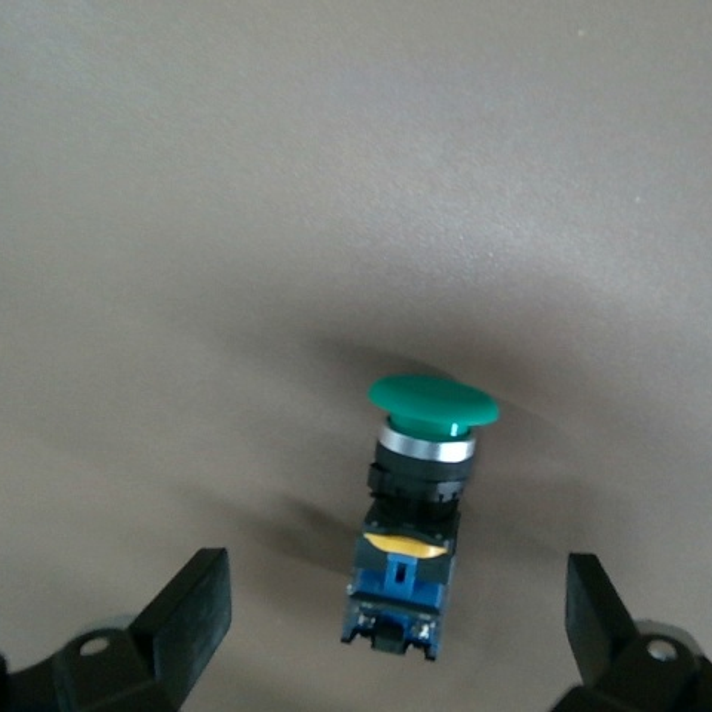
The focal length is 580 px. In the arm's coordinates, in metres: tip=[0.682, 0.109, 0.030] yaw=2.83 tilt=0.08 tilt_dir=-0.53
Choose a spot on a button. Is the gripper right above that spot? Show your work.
Button: pixel (416, 490)
Spot straight below the gripper: (403, 567)
Gap right in the picture ≈ 0.003 m
Gap up in the picture ≈ 0.022 m
Picture right, in the arm's axes = (cos(yaw), sin(yaw)) = (cos(2.83), sin(2.83)) = (-0.952, 0.307)
Picture up, in the arm's axes = (-sin(yaw), cos(yaw)) = (-0.307, -0.952)
Move = gap right * picture right + gap up * picture up = 0.003 * (-0.952, 0.307) + 0.022 * (-0.307, -0.952) = (-0.010, -0.020) m
New position = tip + move = (0.682, 0.109) + (-0.010, -0.020) = (0.672, 0.089) m
Length of the move = sqrt((-0.010)^2 + (-0.020)^2) = 0.022 m
Lined up (within 0.02 m)? 0.022 >= 0.02, so no
